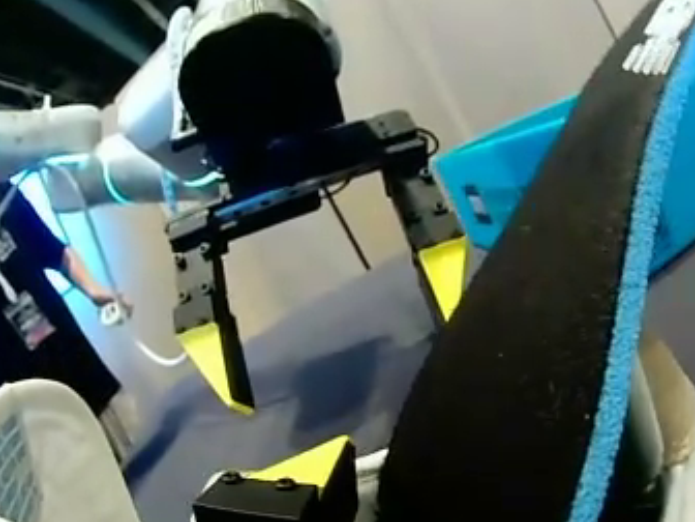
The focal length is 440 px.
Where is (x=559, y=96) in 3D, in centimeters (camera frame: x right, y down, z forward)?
(87.5, -72.2, 161.1)

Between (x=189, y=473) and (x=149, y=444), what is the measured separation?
218 mm

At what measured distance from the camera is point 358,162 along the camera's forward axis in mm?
201

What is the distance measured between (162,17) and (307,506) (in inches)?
261.62

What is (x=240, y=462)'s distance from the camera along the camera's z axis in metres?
0.383

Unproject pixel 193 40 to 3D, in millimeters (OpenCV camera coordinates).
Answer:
(-67, -89, 155)

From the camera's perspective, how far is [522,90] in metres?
1.644

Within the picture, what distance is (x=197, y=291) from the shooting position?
18.5 cm

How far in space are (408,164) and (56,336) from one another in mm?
979

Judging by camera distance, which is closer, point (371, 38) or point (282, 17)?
point (282, 17)

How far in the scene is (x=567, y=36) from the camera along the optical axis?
1522 millimetres

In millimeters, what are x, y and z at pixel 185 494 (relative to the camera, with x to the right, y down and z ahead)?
(-175, 228, 376)

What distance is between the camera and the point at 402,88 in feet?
5.553

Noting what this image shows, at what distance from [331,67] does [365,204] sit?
147.8cm

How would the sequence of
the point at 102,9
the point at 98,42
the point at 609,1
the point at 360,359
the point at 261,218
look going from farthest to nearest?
1. the point at 98,42
2. the point at 102,9
3. the point at 609,1
4. the point at 360,359
5. the point at 261,218

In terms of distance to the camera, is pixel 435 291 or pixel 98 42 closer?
pixel 435 291

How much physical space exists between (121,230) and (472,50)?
1.738 metres

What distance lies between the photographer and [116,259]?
1808 mm

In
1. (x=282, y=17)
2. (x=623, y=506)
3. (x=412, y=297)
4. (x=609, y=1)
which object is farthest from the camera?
(x=609, y=1)

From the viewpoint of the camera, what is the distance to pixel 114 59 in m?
5.224

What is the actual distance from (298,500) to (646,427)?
2.90 inches

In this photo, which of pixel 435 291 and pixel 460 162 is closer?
pixel 435 291

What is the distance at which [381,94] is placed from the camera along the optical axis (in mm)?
1657
